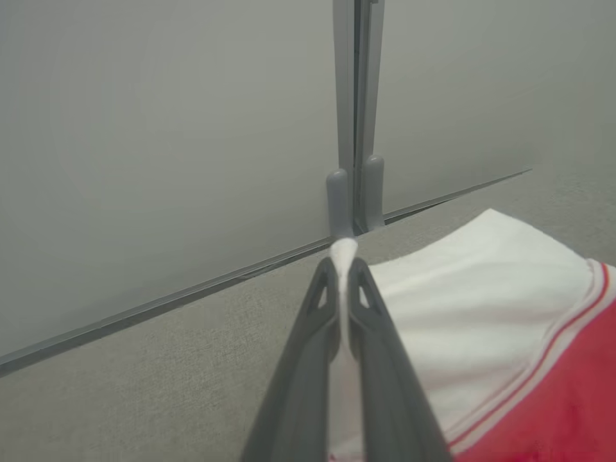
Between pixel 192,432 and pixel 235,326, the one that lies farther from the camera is pixel 235,326.
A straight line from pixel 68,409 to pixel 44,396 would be two centimetres long.
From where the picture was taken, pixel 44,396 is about nineteen centimetres away.
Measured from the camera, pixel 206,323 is twenty-two centimetres away.
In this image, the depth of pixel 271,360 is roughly nineteen centimetres.
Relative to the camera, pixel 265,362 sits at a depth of nineteen centimetres.
